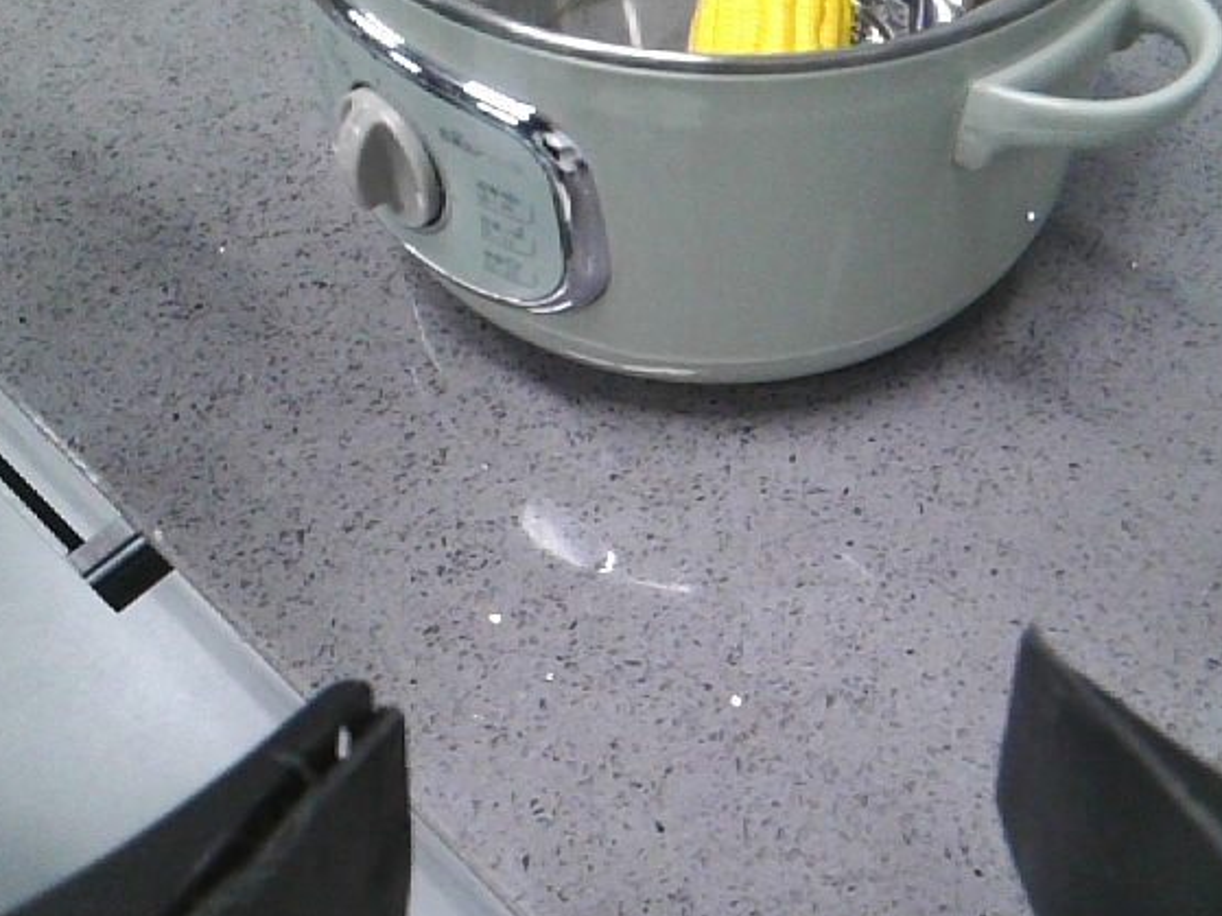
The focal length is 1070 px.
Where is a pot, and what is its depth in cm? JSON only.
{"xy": [748, 200], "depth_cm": 26.7}
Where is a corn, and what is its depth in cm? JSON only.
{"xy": [783, 1], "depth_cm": 32.1}
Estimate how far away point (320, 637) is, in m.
0.31
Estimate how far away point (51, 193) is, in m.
0.41
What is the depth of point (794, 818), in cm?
28.2
